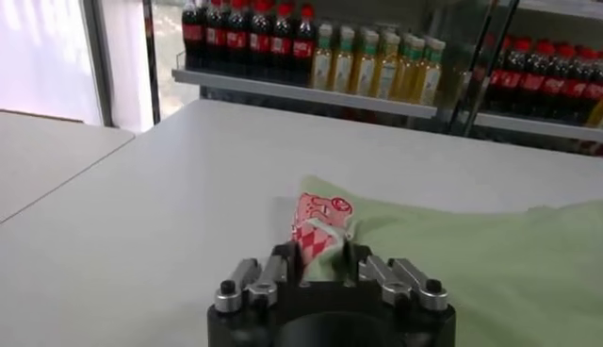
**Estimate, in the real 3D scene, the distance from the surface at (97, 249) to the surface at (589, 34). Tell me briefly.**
174.2 centimetres

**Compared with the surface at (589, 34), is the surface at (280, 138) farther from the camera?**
no

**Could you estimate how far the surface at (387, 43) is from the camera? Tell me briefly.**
Looks like 98.6 centimetres.

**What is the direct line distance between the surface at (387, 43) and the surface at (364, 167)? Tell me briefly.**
About 75.3 centimetres, straight-line.

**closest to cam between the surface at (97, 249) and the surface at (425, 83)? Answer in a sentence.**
The surface at (97, 249) is closer to the camera.

